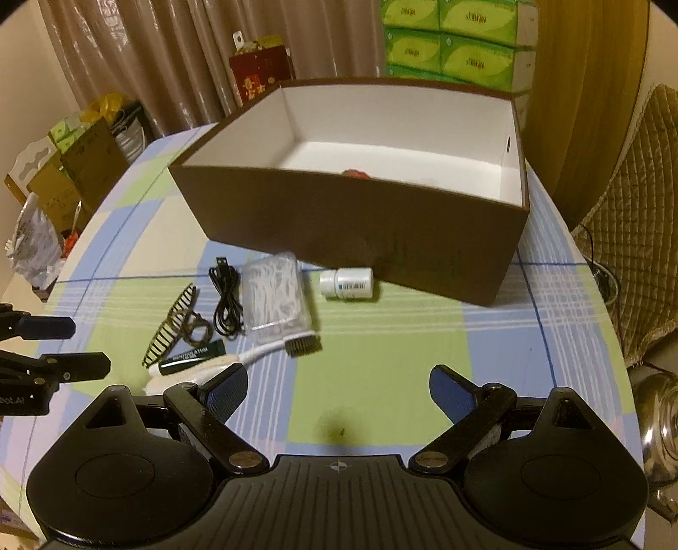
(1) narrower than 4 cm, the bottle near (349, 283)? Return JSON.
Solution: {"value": true}
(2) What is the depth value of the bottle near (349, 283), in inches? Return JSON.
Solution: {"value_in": 11.1}
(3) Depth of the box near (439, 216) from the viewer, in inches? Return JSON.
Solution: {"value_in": 8.3}
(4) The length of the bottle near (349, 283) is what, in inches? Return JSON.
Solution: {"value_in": 1.9}
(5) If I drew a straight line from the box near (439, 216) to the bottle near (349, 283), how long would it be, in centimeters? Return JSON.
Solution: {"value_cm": 10.4}
